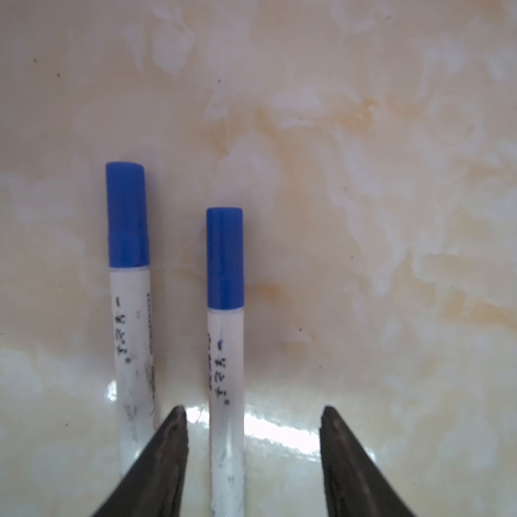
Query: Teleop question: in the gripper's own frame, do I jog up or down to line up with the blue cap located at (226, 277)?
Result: up
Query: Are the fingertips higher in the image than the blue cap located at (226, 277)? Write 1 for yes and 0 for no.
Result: 0
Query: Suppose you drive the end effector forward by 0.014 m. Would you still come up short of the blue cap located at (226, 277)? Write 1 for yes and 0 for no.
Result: 1
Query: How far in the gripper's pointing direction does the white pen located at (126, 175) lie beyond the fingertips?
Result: around 0.040 m
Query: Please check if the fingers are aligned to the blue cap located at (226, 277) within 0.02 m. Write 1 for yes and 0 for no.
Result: 0
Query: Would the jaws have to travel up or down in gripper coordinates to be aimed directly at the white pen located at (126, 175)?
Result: up
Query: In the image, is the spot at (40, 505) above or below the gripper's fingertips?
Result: below
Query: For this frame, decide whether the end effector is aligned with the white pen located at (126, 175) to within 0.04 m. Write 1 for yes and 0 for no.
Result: 0
